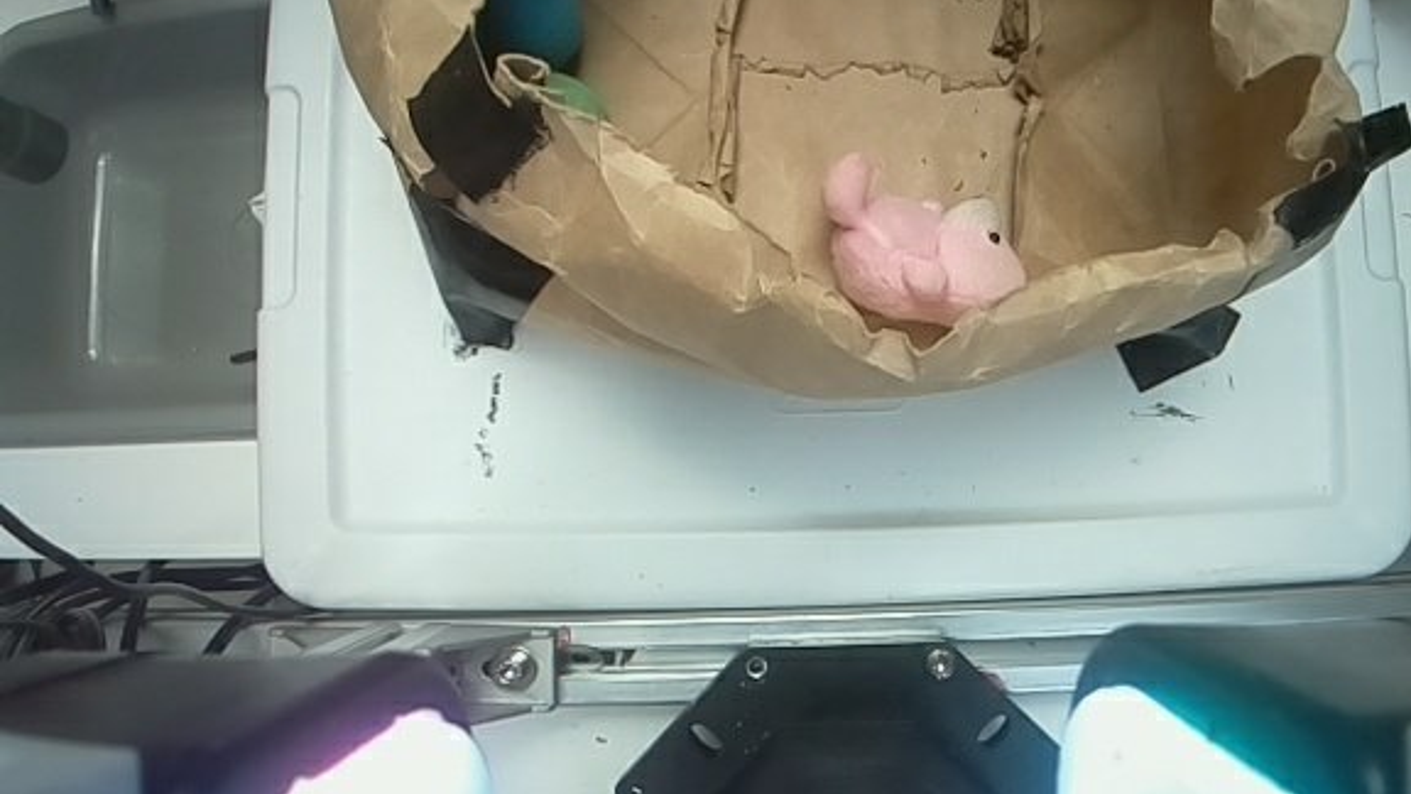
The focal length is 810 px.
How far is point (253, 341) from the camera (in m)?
0.302
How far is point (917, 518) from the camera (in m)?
0.279
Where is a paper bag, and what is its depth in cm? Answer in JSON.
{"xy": [956, 1], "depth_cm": 28.9}
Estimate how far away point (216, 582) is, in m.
0.295
